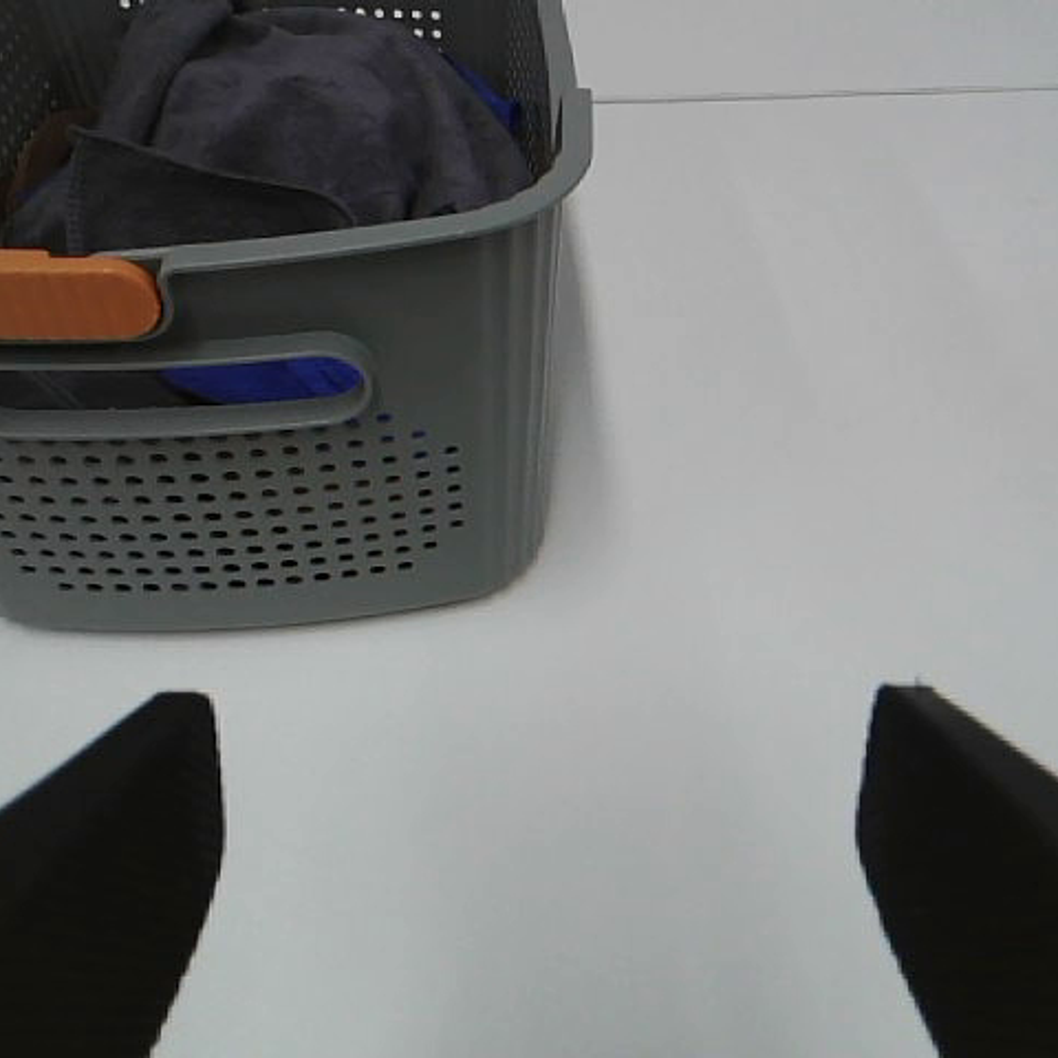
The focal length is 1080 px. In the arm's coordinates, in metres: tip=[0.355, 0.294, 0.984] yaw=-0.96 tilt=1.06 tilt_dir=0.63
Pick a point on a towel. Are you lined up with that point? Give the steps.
Towel: at (270, 122)
Going straight down, the gripper lands: below the picture
Offset right in the picture ≈ -0.122 m
Offset up in the picture ≈ 0.386 m
Picture right, in the arm's axes = (cos(yaw), sin(yaw)) = (cos(-0.96), sin(-0.96)) = (0.574, -0.819)
Picture up, in the arm's axes = (-sin(yaw), cos(yaw)) = (0.819, 0.574)
Move = offset right · picture right + offset up · picture up = -0.122 · (0.574, -0.819) + 0.386 · (0.819, 0.574) = (0.246, 0.321) m
Goal = tip + move = (0.355, 0.294) + (0.246, 0.321) = (0.601, 0.615) m
Distance to move = √(0.246² + 0.321²) = 0.404 m
Lined up (within 0.02 m)? 0.404 ≥ 0.02, so no
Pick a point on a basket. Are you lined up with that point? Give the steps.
Basket: at (468, 375)
Going straight down, the gripper lands: below the picture
Offset right in the picture ≈ -0.022 m
Offset up in the picture ≈ 0.184 m
Picture right, in the arm's axes = (cos(yaw), sin(yaw)) = (cos(-0.96), sin(-0.96)) = (0.574, -0.819)
Picture up, in the arm's axes = (-sin(yaw), cos(yaw)) = (0.819, 0.574)
Move = offset right · picture right + offset up · picture up = -0.022 · (0.574, -0.819) + 0.184 · (0.819, 0.574) = (0.138, 0.124) m
Goal = tip + move = (0.355, 0.294) + (0.138, 0.124) = (0.493, 0.418) m
Distance to move = √(0.138² + 0.124²) = 0.186 m
Lined up (within 0.02 m)? 0.186 ≥ 0.02, so no
